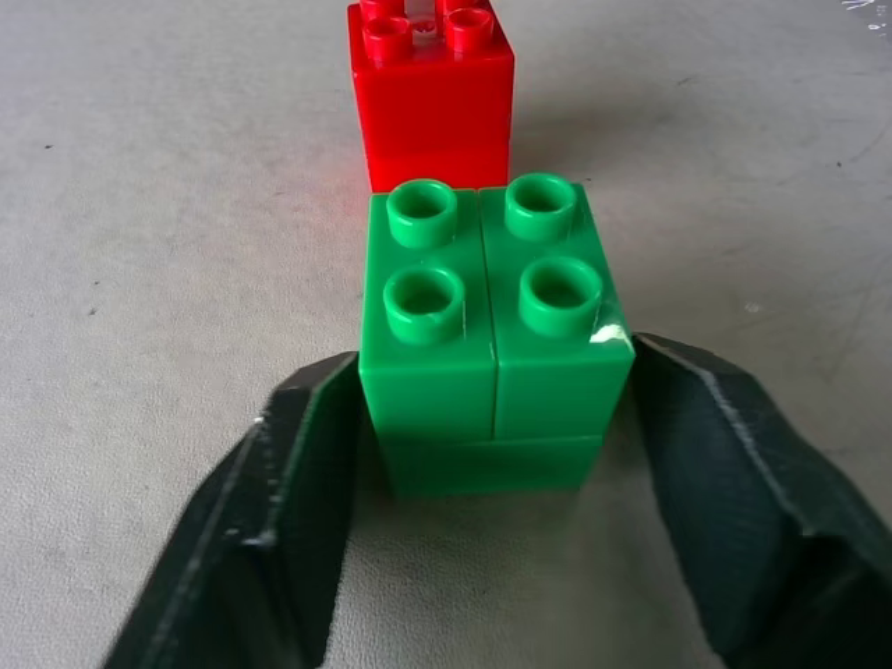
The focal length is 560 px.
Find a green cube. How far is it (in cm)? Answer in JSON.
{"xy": [565, 349], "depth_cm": 6.8}
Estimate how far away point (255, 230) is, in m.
0.120
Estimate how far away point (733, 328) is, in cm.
10.0
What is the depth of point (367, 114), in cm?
10.3
